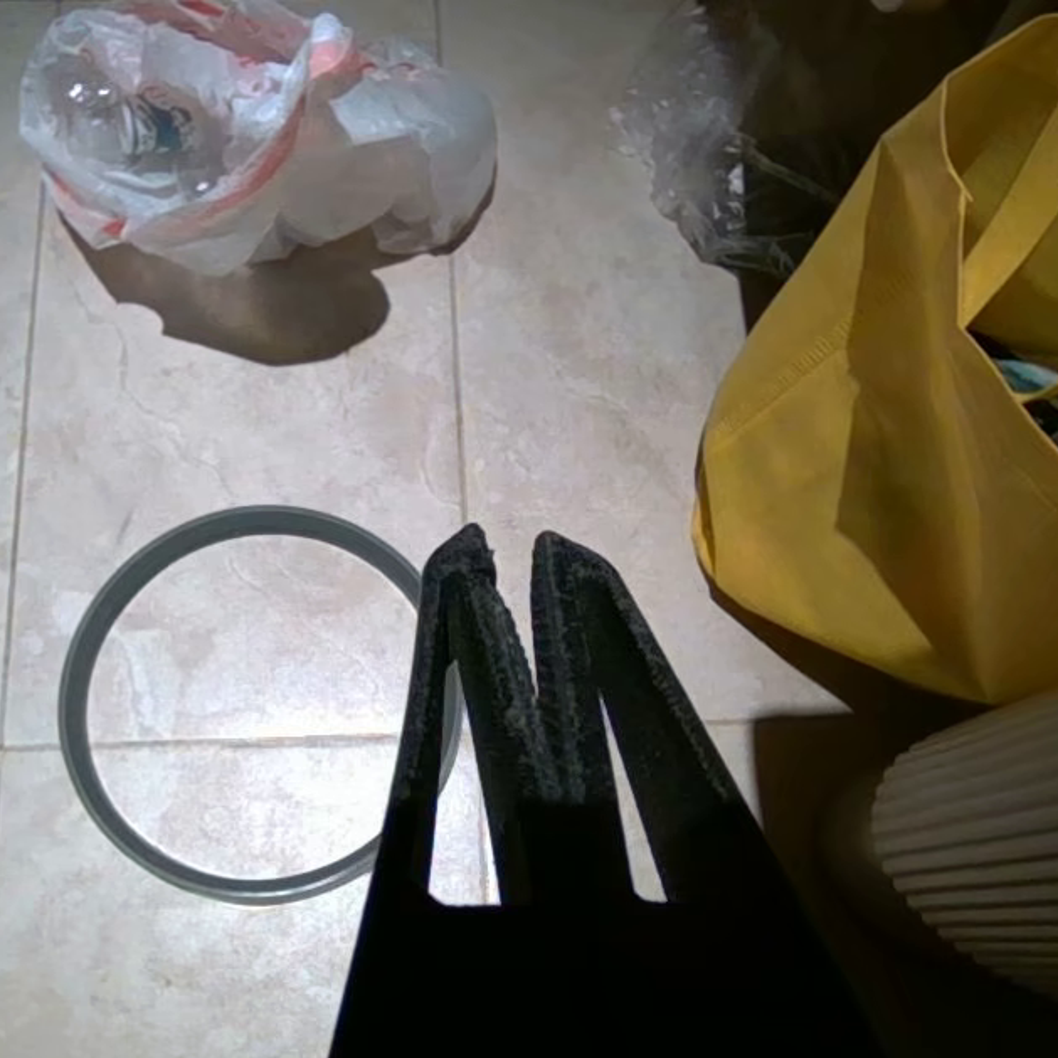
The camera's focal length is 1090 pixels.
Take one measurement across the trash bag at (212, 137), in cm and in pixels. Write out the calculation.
Physical size ≈ 38.4 cm
Endpoints: (24, 137), (495, 137)
Apparent size = 495 − 24 = 471 px
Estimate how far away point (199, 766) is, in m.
0.783
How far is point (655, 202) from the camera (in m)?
1.027
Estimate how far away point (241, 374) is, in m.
0.905
